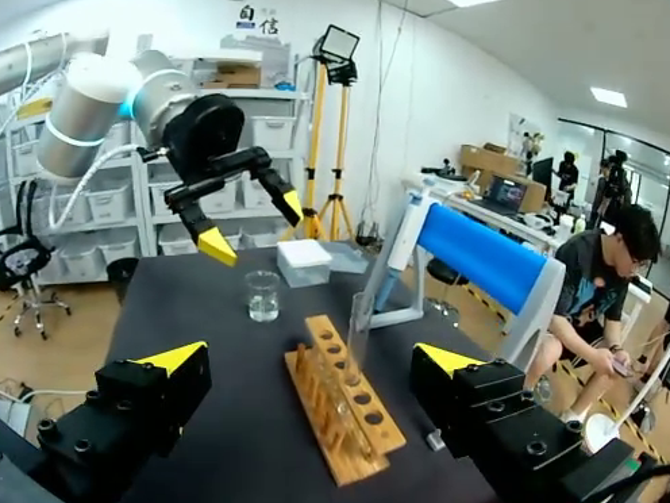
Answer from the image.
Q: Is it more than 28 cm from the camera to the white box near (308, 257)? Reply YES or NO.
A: YES
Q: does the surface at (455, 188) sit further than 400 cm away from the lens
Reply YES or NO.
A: NO
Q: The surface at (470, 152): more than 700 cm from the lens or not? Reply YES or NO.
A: NO
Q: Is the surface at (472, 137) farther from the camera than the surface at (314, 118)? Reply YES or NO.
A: YES
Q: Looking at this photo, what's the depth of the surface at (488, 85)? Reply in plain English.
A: The camera is separated from the surface at (488, 85) by 296 cm.
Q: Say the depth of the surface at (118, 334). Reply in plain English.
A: Seen from the camera, the surface at (118, 334) lies at a depth of 41 cm.
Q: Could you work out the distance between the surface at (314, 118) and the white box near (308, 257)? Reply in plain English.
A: The surface at (314, 118) and the white box near (308, 257) are 139 cm apart.
